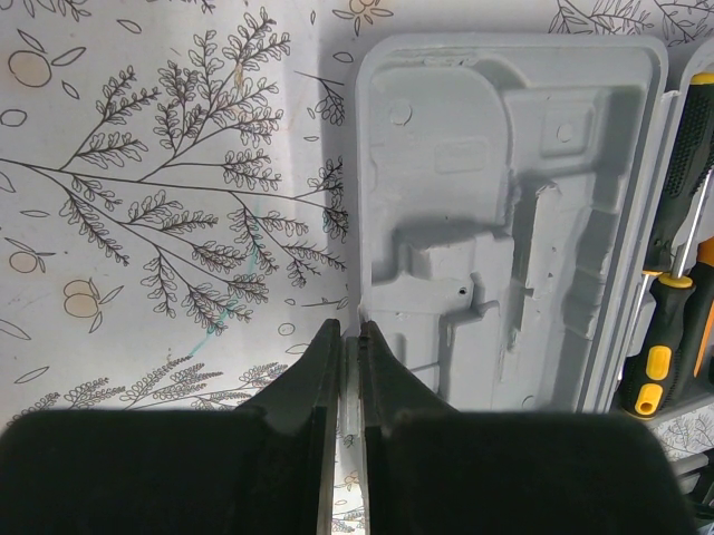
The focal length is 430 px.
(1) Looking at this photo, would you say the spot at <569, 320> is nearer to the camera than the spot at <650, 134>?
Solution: no
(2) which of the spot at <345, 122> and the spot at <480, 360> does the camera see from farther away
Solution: the spot at <480, 360>
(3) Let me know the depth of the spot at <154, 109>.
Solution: ~124 millimetres
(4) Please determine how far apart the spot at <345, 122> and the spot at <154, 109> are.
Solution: ~58 millimetres
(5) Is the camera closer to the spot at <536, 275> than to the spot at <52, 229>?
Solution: no
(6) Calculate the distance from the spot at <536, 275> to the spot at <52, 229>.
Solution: ~172 millimetres
